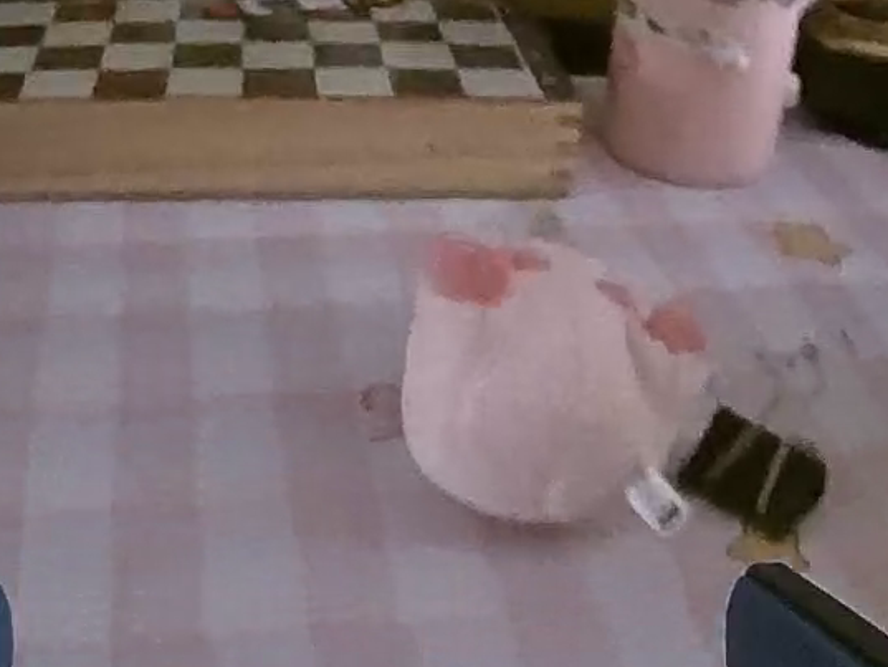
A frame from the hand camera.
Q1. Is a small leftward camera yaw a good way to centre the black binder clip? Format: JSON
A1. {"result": "no"}

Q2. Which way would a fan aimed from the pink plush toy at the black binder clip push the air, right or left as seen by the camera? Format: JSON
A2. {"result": "right"}

